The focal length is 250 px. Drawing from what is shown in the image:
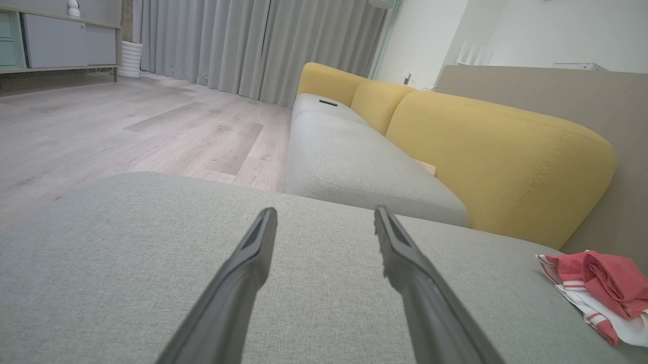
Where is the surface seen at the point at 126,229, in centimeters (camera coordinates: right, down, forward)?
(-22.9, 4.2, 28.1)

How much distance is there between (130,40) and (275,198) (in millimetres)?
3298

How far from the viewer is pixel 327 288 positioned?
0.271 meters

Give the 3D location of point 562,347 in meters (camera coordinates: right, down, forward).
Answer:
(0.290, 0.188, 0.281)

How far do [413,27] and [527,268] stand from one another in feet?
8.620

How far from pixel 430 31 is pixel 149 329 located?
254.5 centimetres

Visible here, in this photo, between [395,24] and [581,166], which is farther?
[395,24]

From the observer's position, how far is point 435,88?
1.818 meters

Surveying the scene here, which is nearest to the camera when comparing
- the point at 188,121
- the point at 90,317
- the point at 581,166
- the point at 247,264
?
the point at 247,264

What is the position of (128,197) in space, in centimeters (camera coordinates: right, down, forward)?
(-27.4, 0.7, 34.0)

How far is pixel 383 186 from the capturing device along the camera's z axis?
724mm

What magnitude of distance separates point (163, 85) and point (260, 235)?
3.416 metres

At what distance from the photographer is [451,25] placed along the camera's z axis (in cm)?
172.4

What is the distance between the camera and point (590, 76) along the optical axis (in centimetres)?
82.8

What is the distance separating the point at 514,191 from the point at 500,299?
533 mm

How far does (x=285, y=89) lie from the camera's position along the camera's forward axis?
11.552 ft

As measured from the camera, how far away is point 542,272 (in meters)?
0.442

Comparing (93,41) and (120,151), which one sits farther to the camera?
(93,41)

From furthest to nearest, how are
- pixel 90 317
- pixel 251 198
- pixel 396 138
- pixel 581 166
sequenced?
pixel 396 138 > pixel 581 166 > pixel 251 198 > pixel 90 317

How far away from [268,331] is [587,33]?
179.0 cm

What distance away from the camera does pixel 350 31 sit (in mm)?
3272

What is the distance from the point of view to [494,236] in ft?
1.852

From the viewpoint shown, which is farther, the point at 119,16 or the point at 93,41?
the point at 119,16
